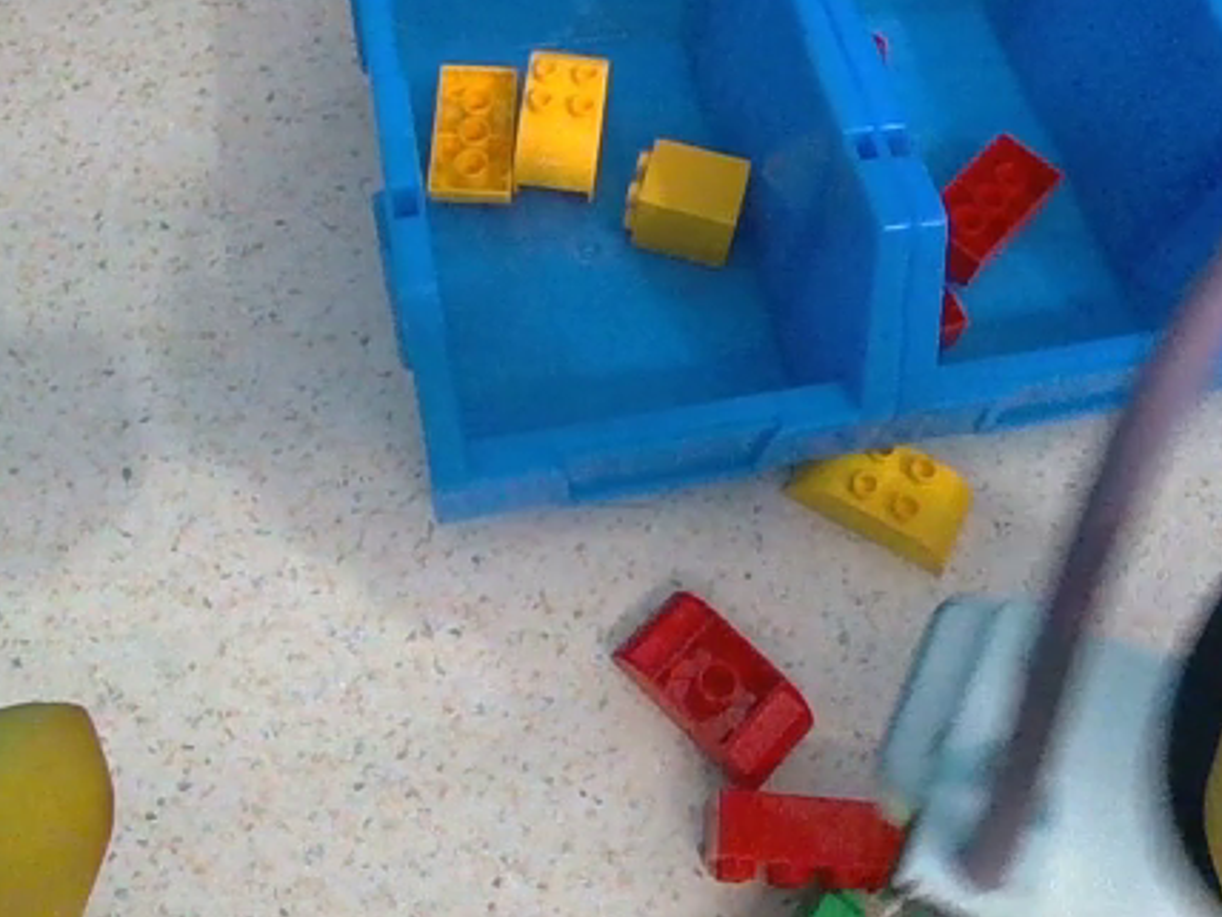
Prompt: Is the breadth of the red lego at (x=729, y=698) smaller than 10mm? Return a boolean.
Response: False

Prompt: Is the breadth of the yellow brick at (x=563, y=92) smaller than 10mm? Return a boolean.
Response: False

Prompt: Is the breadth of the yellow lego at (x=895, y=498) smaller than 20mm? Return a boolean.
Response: False

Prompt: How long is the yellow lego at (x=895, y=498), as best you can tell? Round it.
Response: About 0.05m, I think.

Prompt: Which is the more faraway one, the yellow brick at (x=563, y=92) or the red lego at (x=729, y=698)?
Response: The yellow brick.

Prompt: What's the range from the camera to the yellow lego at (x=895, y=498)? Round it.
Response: Looks like 0.39m.

